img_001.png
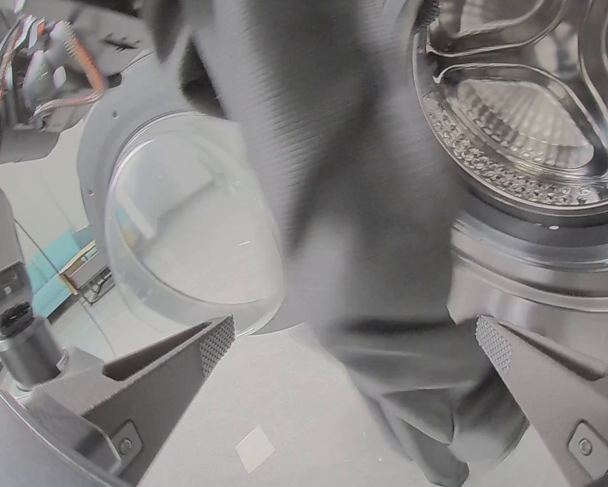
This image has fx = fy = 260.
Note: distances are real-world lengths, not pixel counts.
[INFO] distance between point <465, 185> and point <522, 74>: 26 centimeters
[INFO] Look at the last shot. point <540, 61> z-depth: 24 centimeters
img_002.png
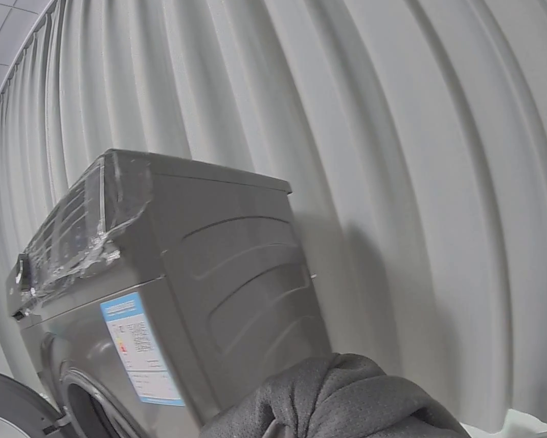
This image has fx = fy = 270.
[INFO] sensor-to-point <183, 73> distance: 84 centimeters
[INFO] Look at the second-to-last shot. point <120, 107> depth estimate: 26 centimeters
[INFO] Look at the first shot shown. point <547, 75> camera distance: 25 centimeters
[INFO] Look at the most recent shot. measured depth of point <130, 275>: 21 centimeters
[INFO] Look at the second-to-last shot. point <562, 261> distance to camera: 19 centimeters
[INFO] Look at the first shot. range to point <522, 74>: 29 centimeters
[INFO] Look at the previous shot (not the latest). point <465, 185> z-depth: 30 centimeters
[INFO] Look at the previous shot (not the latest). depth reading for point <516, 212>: 26 centimeters
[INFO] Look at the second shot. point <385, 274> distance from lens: 61 centimeters
